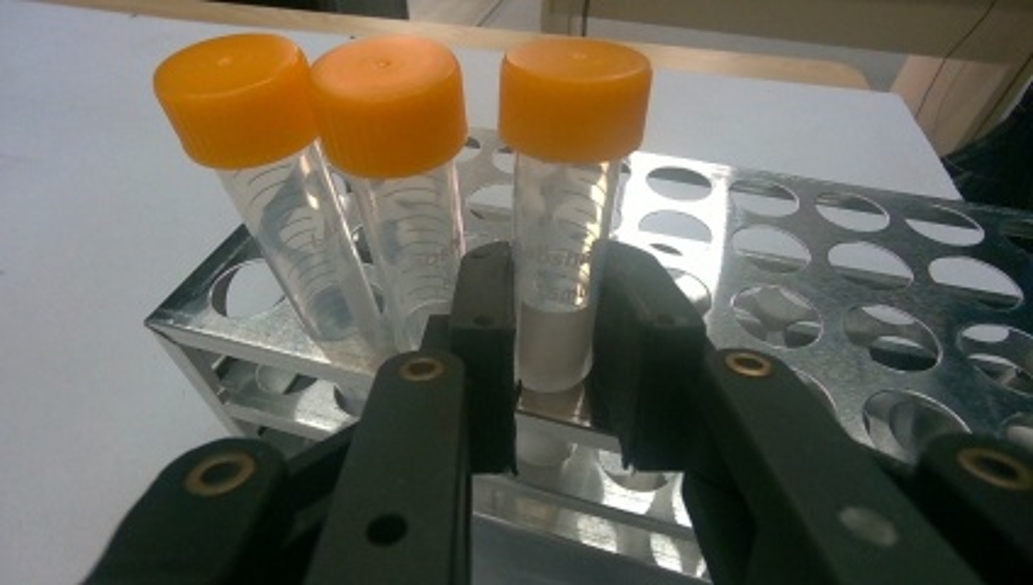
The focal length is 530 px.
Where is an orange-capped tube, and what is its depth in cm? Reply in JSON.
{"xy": [388, 103], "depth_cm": 6.4}
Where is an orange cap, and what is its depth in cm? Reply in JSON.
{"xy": [230, 84], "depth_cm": 7.0}
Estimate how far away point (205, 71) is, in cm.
7.2
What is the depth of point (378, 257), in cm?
8.8
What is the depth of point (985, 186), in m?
1.177
